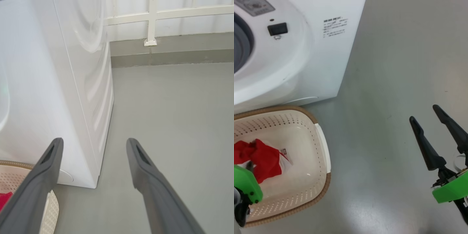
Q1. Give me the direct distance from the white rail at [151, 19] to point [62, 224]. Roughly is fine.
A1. Approx. 907 millimeters.

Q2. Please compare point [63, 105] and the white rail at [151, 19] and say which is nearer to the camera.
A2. Point [63, 105].

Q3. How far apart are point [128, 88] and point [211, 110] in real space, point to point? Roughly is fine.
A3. Approx. 334 millimeters.

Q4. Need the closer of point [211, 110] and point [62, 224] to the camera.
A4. Point [62, 224].

